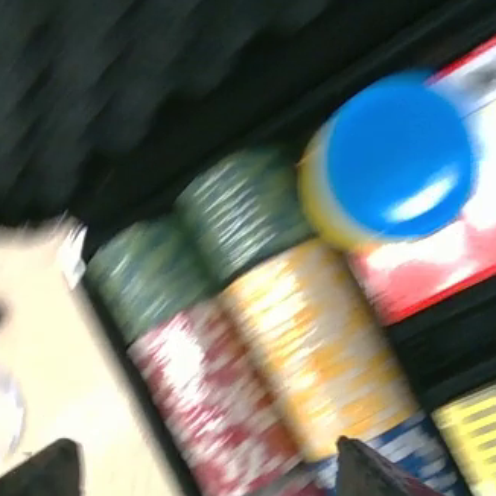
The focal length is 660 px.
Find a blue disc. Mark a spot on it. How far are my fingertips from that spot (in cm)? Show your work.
Where the fingertips would meet: pixel (205, 458), depth: about 14.8 cm
Blue disc: pixel (397, 152), depth: about 20.3 cm
Ahead = object depth - fingertip depth = 20.3 - 14.8 = 5.5 cm
Right of the fingertips: about 5.8 cm
Down from the fingertips: about -8.4 cm
Total distance = sqrt(ahead^2 + right^2 + down^2) = sqrt(5.5^2 + 5.8^2 + (-8.4)^2) = 11.6 cm
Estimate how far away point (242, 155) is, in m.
0.219
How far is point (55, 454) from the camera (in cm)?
13.0
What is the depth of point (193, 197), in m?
0.226
